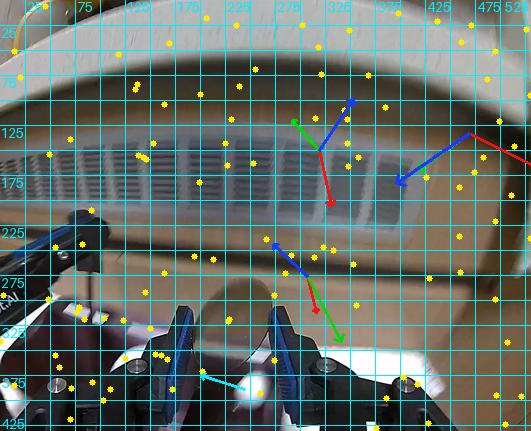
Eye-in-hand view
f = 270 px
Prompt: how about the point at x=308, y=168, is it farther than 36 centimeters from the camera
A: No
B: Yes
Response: A

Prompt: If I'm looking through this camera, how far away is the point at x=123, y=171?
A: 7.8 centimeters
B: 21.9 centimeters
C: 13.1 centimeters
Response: B

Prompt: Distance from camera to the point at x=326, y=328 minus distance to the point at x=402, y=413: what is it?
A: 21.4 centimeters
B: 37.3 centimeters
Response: A

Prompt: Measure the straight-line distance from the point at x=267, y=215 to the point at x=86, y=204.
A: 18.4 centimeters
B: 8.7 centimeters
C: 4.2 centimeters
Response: A

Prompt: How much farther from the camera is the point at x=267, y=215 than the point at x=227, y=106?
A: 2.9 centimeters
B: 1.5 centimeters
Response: A

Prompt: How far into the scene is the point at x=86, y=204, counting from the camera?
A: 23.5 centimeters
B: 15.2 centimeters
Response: A

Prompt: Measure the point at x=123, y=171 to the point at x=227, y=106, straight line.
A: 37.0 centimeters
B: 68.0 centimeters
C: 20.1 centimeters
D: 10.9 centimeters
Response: D

